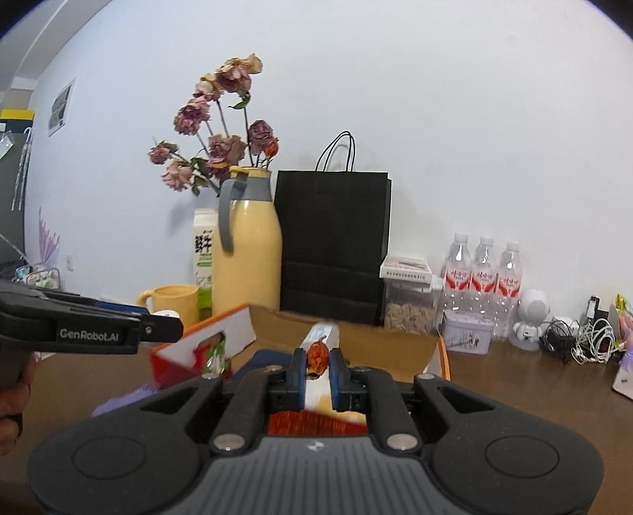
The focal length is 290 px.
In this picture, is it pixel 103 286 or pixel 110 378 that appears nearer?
pixel 110 378

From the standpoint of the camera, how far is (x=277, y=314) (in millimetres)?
485

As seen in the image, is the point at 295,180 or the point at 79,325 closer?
the point at 79,325

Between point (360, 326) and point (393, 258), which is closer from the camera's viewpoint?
point (360, 326)

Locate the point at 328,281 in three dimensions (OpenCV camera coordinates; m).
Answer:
(0.024, -0.008, 0.612)

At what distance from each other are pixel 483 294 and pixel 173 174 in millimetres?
723

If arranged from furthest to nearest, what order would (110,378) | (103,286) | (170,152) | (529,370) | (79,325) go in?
(103,286), (170,152), (529,370), (110,378), (79,325)

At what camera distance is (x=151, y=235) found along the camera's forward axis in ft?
3.031

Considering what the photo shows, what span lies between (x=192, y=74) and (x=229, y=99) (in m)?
0.239

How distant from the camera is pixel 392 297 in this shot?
56.4 cm

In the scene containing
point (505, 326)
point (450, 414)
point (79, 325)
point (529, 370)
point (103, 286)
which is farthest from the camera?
point (103, 286)

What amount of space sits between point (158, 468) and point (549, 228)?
770 millimetres

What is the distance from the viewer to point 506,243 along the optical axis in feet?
1.873

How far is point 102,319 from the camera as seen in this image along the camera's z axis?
10.6 centimetres

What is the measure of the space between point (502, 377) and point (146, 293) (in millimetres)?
688

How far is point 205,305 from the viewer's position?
2.173 ft

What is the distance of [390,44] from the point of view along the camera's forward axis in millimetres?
551

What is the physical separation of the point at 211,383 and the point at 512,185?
2.337 feet

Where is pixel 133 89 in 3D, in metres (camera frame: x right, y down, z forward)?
(-0.770, -0.824, 0.850)

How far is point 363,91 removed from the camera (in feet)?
1.994

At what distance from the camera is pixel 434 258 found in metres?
0.639

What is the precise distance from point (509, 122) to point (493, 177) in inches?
6.06

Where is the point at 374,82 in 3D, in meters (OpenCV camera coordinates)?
(0.143, -0.504, 0.593)
